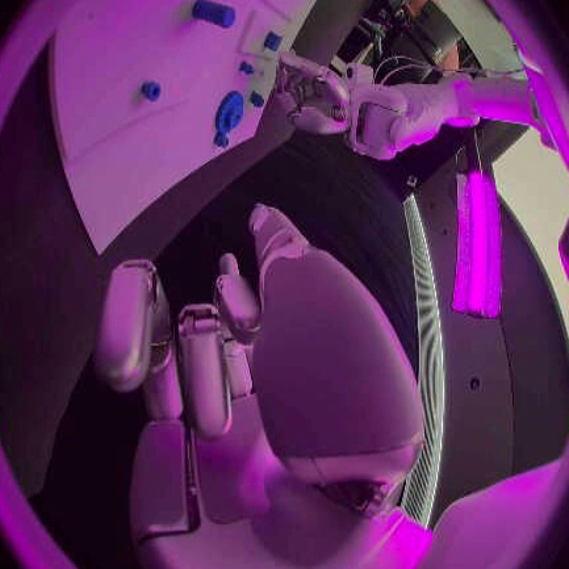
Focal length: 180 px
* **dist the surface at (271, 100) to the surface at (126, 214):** 14.5 inches.
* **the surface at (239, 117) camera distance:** 9.4 inches.
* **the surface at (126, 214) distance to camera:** 6.3 inches.
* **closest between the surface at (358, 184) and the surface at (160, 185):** The surface at (160, 185).
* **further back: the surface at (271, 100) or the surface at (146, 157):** The surface at (271, 100).
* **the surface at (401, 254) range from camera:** 65.5 inches.
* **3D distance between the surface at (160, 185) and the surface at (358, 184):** 76.2 inches.
